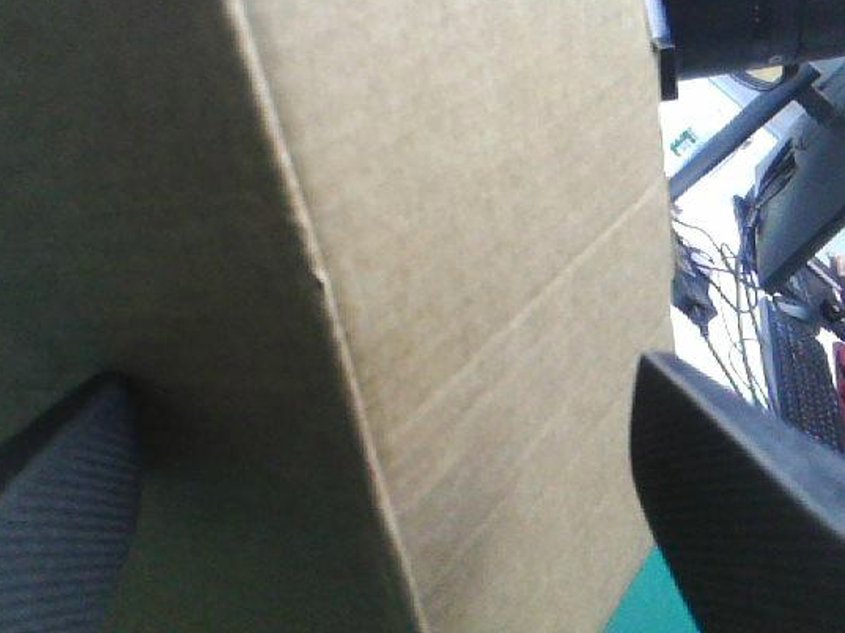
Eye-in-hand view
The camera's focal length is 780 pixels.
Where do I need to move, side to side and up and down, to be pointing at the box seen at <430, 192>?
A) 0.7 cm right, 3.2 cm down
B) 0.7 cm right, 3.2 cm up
B
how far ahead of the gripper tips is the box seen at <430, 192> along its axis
1.4 cm.
